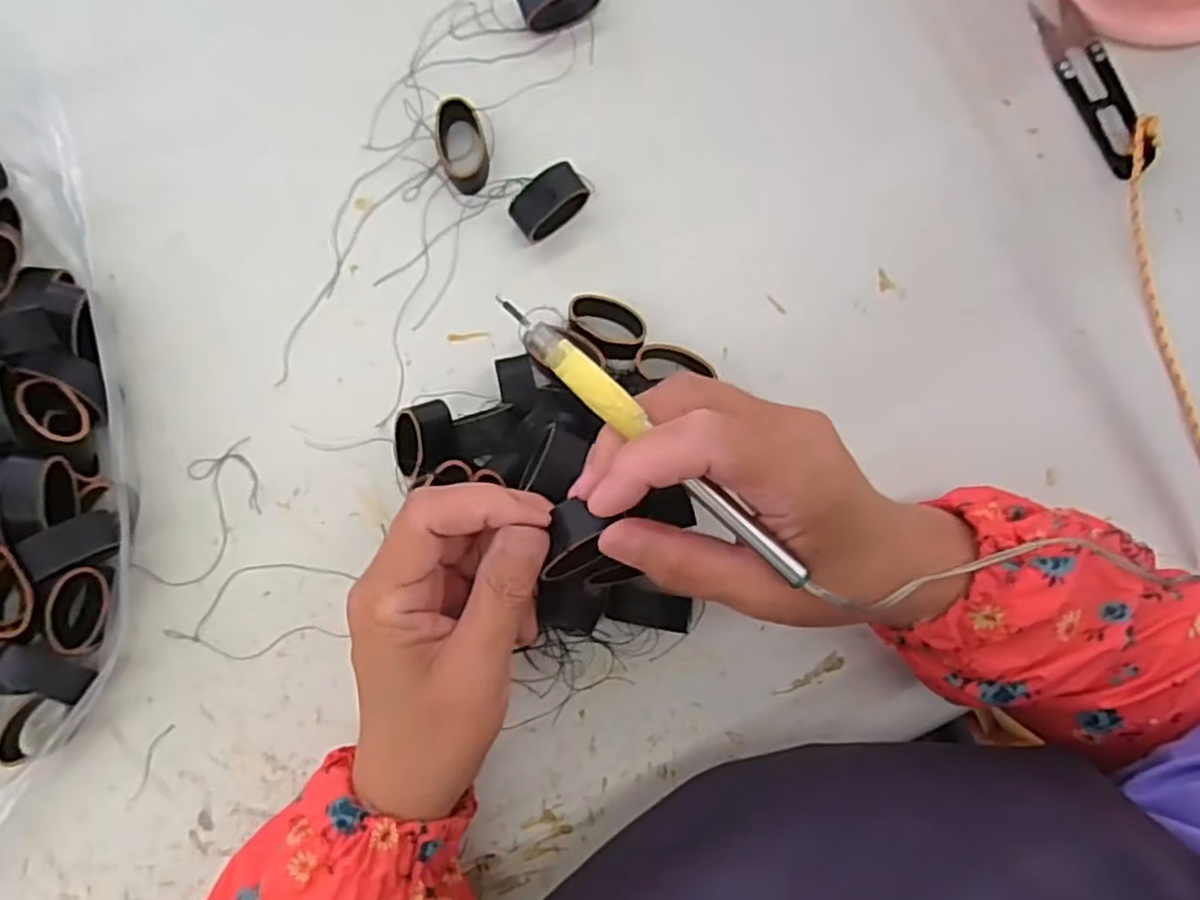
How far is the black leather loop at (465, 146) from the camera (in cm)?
36.0
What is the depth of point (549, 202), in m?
0.344
